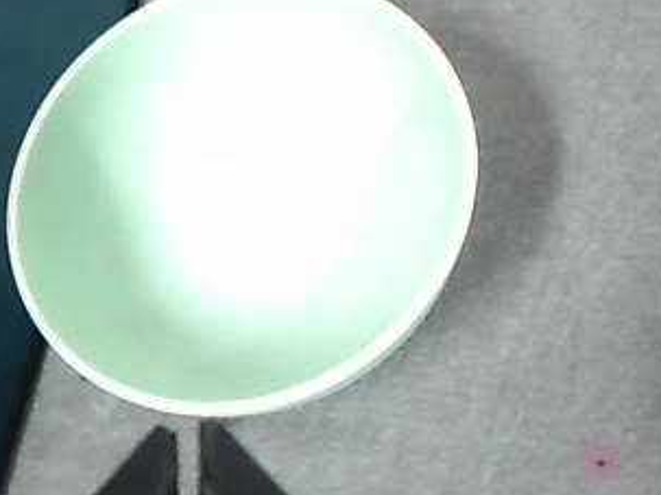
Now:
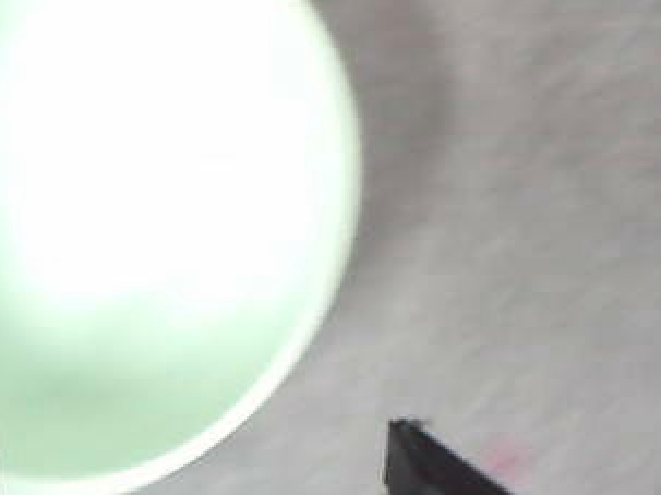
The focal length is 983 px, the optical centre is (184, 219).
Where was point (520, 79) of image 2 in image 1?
[617, 145]
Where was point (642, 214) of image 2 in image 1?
out of view
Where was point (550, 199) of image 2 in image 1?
[643, 241]
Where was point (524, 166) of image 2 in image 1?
[620, 214]
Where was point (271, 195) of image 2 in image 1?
[398, 227]
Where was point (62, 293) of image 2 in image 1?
[207, 304]
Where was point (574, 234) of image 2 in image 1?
out of view
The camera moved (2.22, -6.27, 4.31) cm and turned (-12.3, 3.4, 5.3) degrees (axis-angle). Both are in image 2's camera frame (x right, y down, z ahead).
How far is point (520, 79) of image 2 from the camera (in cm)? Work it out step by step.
Same point in image 1: (617, 145)
Lens distortion: small
Without the rotation = (617, 145) rotated by (12.3, -3.4, -5.3) degrees = (548, -108)
Shift in y = -108 − 79 = -187 px
Pixels from centre = -108 − 219 = -327 px
Depth = (focal length × move down − pixels from centre × move ahead) ÷ shift = (983 × (-6.27) − (-327) × 4.31) ÷ (-187) = (-6163.41 − (-1409.37)) ÷ (-187) = -4754.04 ÷ (-187) = 25.4 cm
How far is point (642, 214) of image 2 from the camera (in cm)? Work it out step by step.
Same point in image 1: out of view, so can't triangulate
Depth ≈ 24.0 cm
